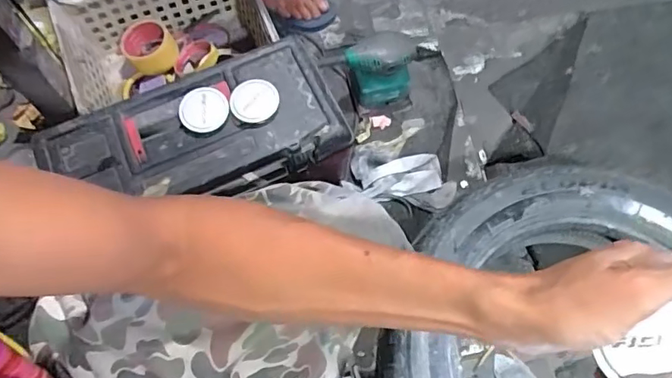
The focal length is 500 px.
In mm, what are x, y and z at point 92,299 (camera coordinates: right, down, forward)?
(-197, 90, 404)

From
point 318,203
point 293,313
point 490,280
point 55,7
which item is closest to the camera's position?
point 490,280

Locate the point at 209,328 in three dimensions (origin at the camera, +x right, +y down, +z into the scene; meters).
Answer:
(-0.099, 0.109, 0.390)

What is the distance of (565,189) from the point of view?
2.301ft

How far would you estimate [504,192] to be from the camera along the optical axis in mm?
705

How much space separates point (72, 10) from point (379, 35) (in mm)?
530

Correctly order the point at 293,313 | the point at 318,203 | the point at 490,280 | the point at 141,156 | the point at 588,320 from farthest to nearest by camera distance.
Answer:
the point at 141,156
the point at 318,203
the point at 293,313
the point at 490,280
the point at 588,320

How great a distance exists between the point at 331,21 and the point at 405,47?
0.750 ft

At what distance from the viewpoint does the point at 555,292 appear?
0.911ft

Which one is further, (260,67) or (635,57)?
(635,57)

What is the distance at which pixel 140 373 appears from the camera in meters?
0.415

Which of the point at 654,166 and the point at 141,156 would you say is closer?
the point at 141,156

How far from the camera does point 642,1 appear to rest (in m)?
1.027

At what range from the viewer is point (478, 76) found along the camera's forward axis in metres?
0.969

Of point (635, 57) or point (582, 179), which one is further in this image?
point (635, 57)

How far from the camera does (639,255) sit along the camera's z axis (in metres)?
0.286

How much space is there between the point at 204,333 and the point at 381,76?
0.589 metres

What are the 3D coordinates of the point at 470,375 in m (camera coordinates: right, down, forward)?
(0.202, 0.281, 0.753)

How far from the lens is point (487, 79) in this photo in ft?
3.167

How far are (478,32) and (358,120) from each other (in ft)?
1.082

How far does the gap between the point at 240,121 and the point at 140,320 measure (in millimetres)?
355

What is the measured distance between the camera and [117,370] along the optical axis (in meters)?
0.409

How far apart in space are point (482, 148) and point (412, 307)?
653mm
